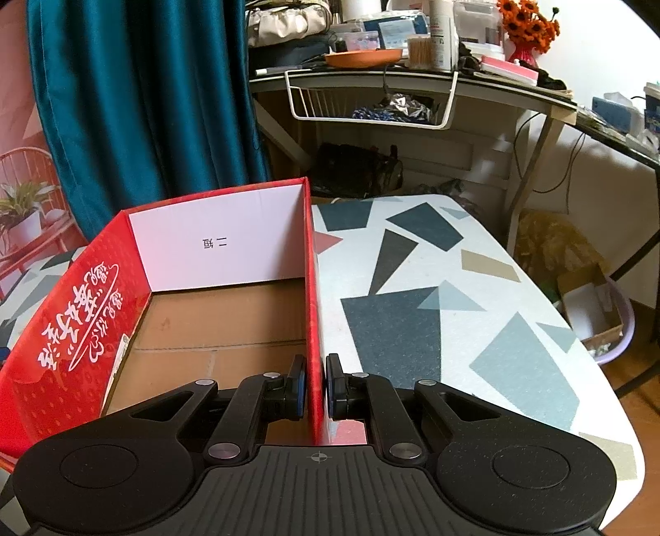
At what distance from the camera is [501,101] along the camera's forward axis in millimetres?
376

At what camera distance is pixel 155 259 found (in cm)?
33.3

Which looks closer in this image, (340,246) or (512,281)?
(512,281)

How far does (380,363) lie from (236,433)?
0.741 feet

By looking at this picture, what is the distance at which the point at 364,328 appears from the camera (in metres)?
0.31

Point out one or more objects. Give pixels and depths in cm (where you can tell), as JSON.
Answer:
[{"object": "red box", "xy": [311, 313]}, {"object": "table", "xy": [433, 289], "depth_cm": 34.3}, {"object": "cluttered desk", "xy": [413, 78], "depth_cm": 44.1}]

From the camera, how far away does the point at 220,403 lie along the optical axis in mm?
85

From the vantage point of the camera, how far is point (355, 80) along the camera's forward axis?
0.49 metres

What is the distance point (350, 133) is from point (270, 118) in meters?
0.46

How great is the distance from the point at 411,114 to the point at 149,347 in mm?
602

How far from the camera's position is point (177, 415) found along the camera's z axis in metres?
0.07

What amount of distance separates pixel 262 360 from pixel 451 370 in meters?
0.17

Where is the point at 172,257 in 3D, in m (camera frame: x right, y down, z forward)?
(-0.171, -0.036, 0.334)

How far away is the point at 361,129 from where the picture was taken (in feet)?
3.34

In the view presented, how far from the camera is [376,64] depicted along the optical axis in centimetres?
44.5

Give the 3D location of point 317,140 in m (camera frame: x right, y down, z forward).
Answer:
(0.000, -0.539, 1.038)

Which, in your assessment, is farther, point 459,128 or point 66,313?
point 459,128

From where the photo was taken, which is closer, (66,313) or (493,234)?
(66,313)
